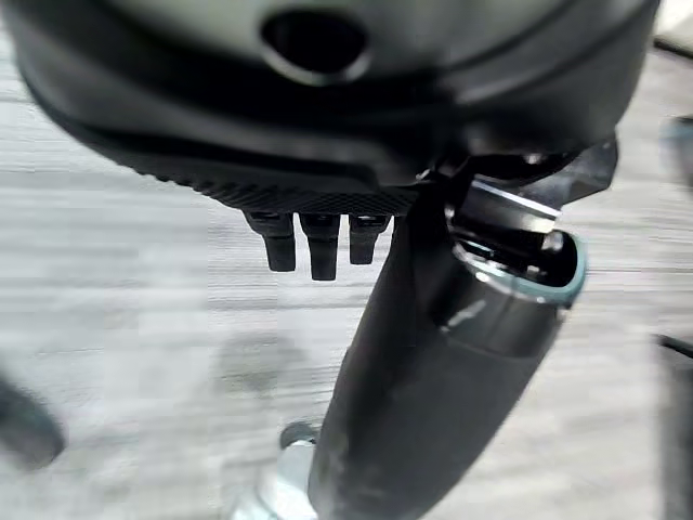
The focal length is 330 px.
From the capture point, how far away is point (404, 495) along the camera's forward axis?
0.331ft

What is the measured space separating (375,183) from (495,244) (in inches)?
1.18

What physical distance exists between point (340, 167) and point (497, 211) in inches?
1.35

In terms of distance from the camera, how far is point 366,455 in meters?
0.098

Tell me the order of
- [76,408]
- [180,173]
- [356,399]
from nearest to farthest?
[180,173]
[356,399]
[76,408]

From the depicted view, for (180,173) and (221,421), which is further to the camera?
(221,421)

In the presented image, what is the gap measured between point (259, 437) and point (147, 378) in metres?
0.205

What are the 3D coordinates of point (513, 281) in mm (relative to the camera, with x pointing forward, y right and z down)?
(67, 31, 2)

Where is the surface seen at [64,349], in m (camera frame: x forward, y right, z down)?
(0.500, -0.453, 0.117)

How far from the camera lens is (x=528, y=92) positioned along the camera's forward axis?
49 millimetres

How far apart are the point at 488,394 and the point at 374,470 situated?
4.5 centimetres

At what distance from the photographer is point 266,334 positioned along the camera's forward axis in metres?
0.579

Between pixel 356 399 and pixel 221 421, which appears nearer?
pixel 356 399

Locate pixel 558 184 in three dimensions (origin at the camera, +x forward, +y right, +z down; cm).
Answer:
(6.8, 4.0, -1.8)

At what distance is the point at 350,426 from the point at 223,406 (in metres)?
0.540

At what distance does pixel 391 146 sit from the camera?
0.059 m

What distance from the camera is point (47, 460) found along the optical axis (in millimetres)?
484

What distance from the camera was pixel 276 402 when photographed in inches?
22.65

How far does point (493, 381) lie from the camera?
0.247 feet

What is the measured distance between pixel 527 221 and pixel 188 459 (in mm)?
645

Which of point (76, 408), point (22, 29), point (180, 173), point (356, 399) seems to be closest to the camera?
point (22, 29)

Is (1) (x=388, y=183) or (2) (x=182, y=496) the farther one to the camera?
(2) (x=182, y=496)

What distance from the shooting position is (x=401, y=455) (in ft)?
0.304
